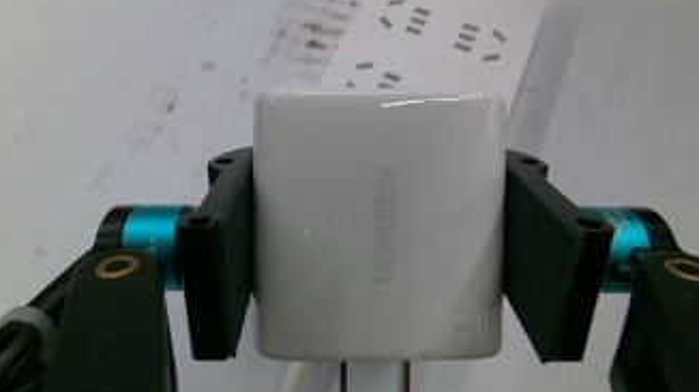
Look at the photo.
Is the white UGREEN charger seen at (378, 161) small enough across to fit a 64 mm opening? Yes
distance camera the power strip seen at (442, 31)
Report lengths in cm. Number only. 22.8
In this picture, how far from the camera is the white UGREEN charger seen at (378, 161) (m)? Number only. 0.087
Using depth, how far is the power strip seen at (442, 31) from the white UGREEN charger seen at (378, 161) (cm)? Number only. 16.3
